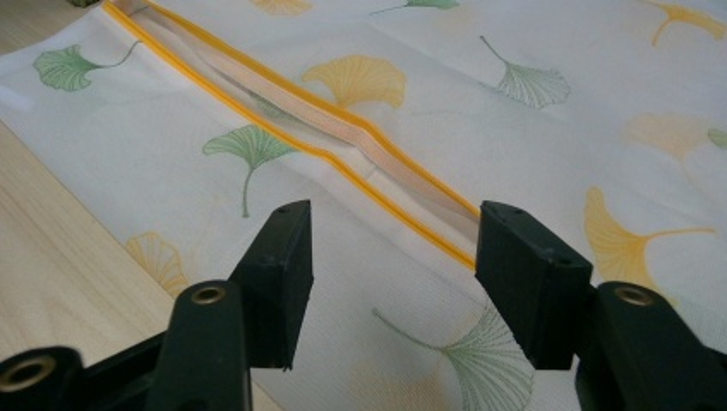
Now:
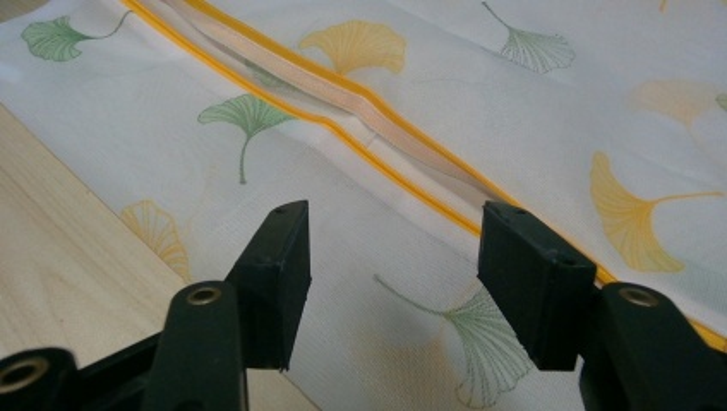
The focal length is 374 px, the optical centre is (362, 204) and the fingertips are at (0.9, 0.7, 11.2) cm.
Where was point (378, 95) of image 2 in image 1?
[377, 127]
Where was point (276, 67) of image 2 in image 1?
[279, 99]
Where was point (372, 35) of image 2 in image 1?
[374, 69]
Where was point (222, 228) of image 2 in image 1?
[224, 262]
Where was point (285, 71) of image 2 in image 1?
[288, 102]
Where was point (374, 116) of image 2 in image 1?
[374, 148]
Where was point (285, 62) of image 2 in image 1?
[288, 94]
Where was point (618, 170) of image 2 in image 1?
[612, 205]
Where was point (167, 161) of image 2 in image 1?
[172, 193]
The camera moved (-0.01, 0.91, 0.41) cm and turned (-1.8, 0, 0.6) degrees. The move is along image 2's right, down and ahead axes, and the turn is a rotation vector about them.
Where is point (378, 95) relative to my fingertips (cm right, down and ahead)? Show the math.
Match in image 1: (377, 127)
Lens distortion: small
With the camera's turn undone = (377, 127) rotated by (1.8, 0, -0.6) degrees = (376, 115)
Disparity in y = 115 - 95 = 20 px
Pixels from centre = 115 - 204 = -89 px
Depth = (focal length * move down - pixels from centre * move ahead) / disparity = (374 * 0.91 - (-89) * 0.41) / 20 = (340.34 - (-36.49)) / 20 = 376.83 / 20 = 18.8 cm
Right of the camera = (x - centre x) * depth / focal length = (378 - 362) * 18.8 / 374 = 0.8 cm
Down from the camera = (y - centre y) * depth / focal length = (95 - 204) * 18.8 / 374 = -5.5 cm
Offset = (right, down, depth) - fingertips = (0.8, -5.5, 18.8) - (0.9, 0.7, 11.2) = (-0.1, -6.2, 7.6) cm
Between the fingers? no
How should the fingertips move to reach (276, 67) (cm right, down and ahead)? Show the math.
Match in image 1: (279, 99)
Lens distortion: small
With the camera's turn undone = (279, 99) rotated by (1.8, 0, -0.6) degrees = (277, 87)
Disparity in y = 87 - 67 = 20 px
Pixels from centre = 87 - 204 = -117 px
Depth = (focal length * move down - pixels from centre * move ahead) / disparity = (374 * 0.91 - (-117) * 0.41) / 20 = (340.34 - (-47.97)) / 20 = 388.31 / 20 = 19.4 cm
Right of the camera = (x - centre x) * depth / focal length = (276 - 362) * 19.4 / 374 = -4.5 cm
Down from the camera = (y - centre y) * depth / focal length = (67 - 204) * 19.4 / 374 = -7.1 cm
Offset = (right, down, depth) - fingertips = (-4.5, -7.1, 19.4) - (0.9, 0.7, 11.2) = (-5.4, -7.8, 8.2) cm
Between the fingers? no
